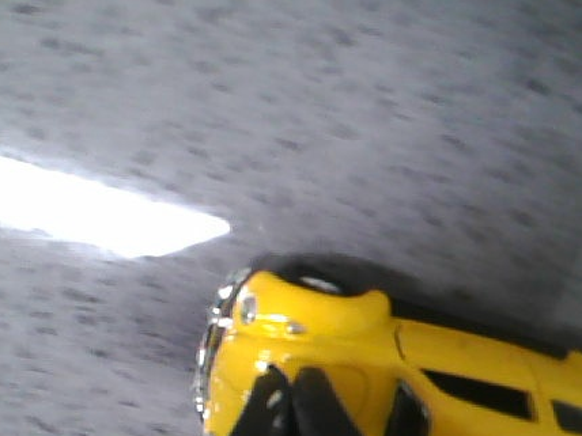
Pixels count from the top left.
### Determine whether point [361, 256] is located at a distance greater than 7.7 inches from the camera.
No.

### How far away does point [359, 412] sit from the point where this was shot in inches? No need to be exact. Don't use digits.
Five inches.

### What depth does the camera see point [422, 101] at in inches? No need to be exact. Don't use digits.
Five inches.

